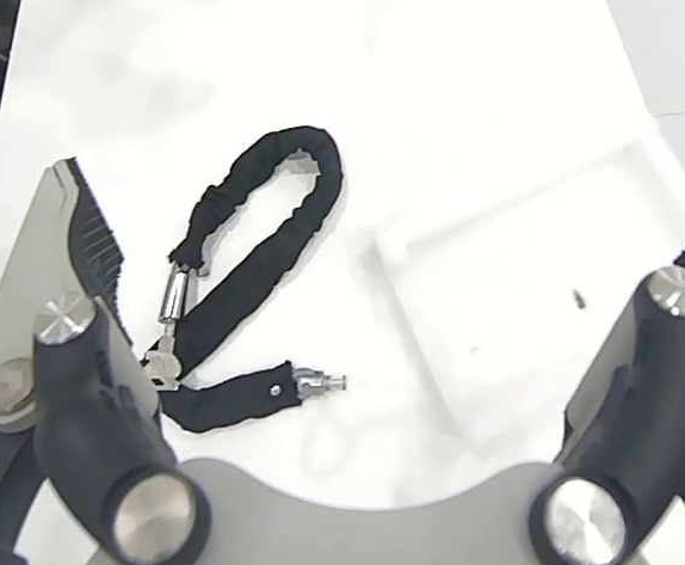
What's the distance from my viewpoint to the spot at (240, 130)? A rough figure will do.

51 cm

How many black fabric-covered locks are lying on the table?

One

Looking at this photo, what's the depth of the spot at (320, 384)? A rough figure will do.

45 cm

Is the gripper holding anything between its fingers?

No, the gripper isn't holding anything.

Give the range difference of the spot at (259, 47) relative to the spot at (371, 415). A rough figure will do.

7 cm

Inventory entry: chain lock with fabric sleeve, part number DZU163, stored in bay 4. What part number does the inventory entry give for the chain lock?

The part number given is DZU163.

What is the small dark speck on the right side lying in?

A shallow white tray

